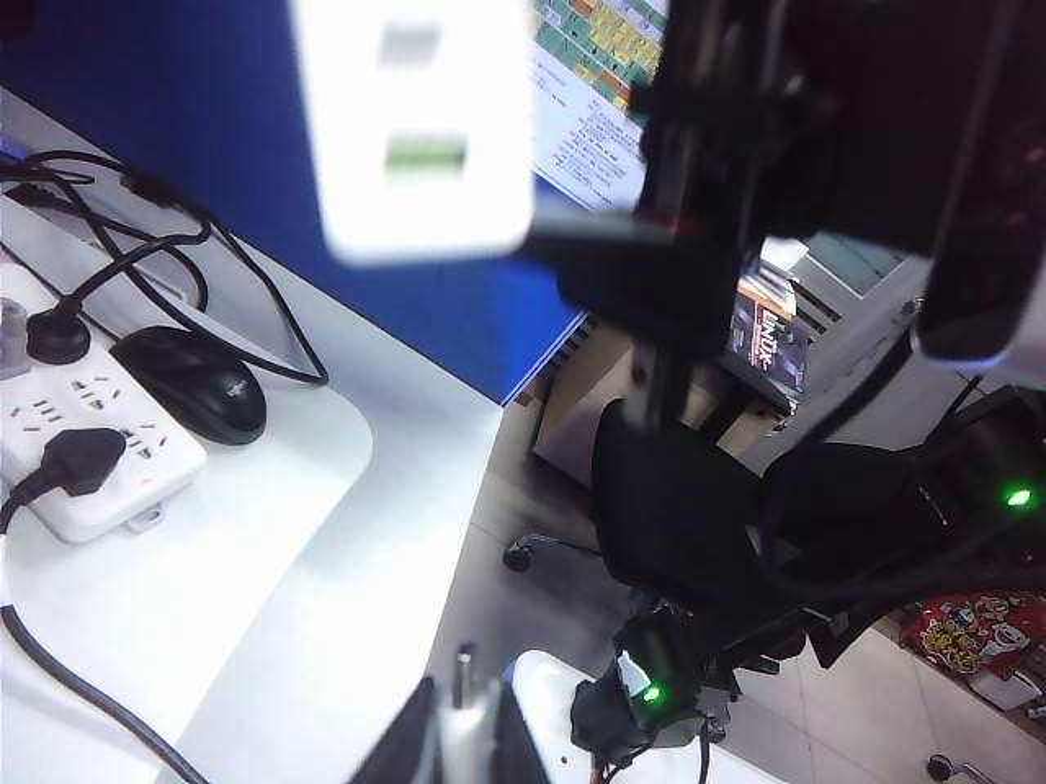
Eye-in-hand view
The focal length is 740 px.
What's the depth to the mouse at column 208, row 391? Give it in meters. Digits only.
0.496
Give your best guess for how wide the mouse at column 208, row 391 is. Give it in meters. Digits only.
0.056
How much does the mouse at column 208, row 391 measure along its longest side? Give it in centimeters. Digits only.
10.2
